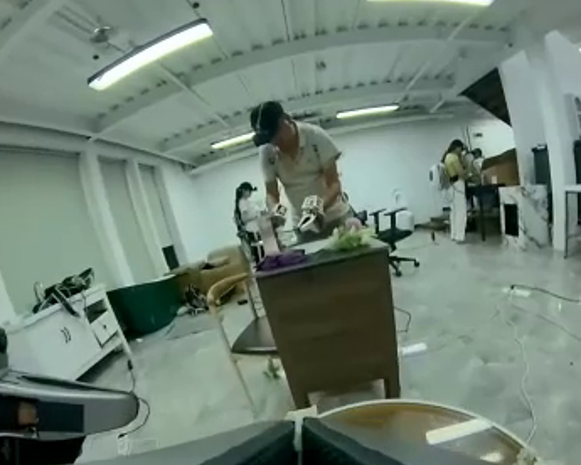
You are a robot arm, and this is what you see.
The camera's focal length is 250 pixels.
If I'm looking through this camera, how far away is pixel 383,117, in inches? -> 194.9 inches
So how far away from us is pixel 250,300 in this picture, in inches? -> 53.2 inches
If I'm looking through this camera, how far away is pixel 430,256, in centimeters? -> 303.1 centimeters
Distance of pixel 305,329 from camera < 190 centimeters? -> Yep
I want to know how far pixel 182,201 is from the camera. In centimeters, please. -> 508.5 centimeters
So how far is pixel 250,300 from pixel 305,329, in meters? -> 0.559 meters
